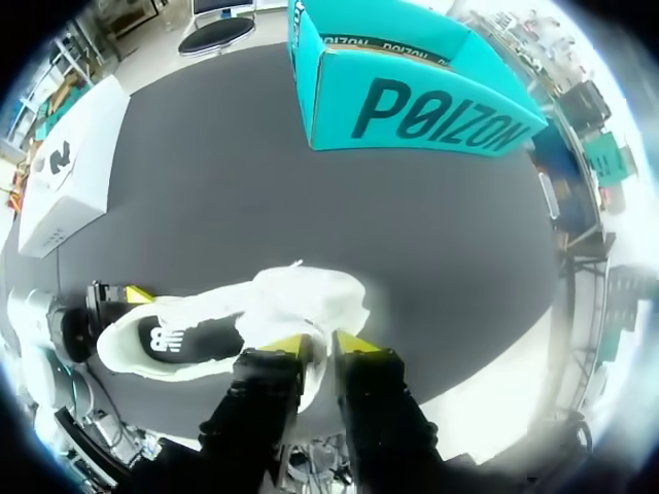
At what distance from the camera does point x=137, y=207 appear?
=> That's 23.5 cm.
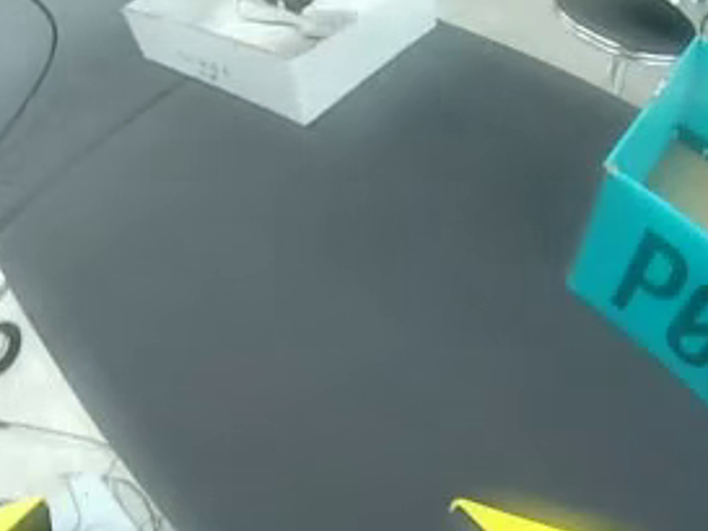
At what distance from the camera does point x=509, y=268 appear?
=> That's 51.7 cm.
